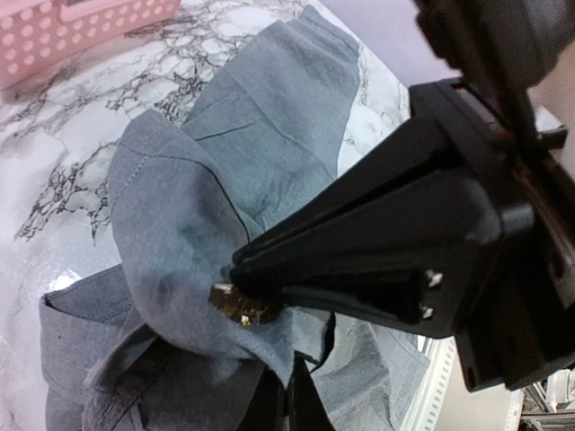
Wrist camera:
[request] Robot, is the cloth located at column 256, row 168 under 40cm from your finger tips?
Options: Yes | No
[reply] Yes
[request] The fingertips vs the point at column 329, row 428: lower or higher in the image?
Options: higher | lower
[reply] higher
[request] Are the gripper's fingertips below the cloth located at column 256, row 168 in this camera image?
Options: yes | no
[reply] yes
